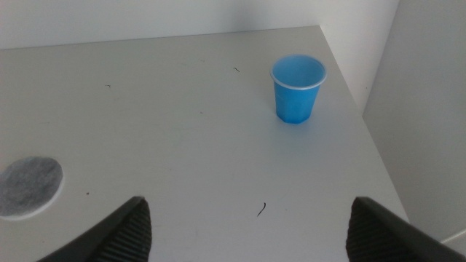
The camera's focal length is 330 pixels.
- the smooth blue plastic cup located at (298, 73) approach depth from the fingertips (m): 0.360
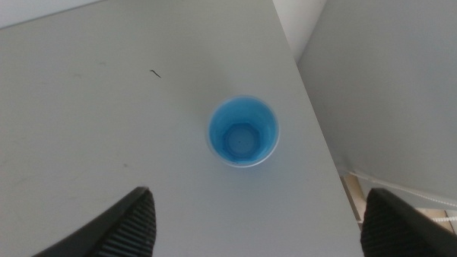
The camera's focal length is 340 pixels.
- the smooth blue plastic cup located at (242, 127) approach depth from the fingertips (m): 0.285
